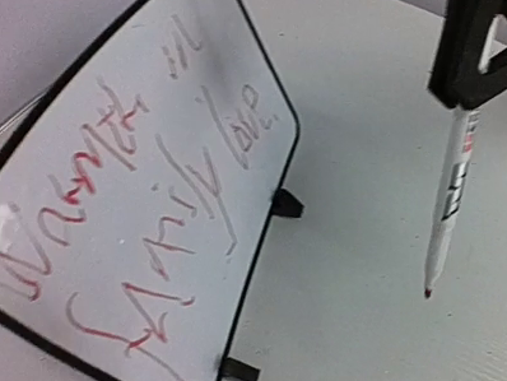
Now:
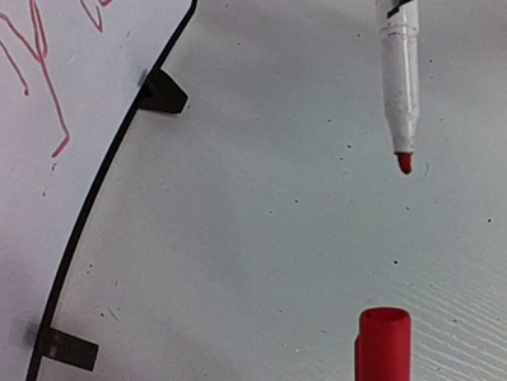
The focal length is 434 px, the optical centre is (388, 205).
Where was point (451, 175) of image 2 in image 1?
[488, 252]
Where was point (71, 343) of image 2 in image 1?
[242, 368]
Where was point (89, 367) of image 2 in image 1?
out of view
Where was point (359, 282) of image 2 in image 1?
[426, 328]
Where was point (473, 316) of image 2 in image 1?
[502, 349]
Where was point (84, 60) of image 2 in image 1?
[240, 190]
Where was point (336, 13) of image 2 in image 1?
[402, 129]
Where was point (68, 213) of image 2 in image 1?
[236, 289]
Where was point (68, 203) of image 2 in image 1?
[236, 282]
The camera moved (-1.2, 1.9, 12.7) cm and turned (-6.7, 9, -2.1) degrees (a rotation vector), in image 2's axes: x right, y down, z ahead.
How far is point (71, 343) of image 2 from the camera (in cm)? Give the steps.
Match in image 1: (242, 368)
Lens distortion: too large to triangulate
Depth ≈ 14.8 cm
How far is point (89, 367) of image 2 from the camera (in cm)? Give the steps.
Match in image 1: out of view, so can't triangulate
Depth ≈ 15.3 cm
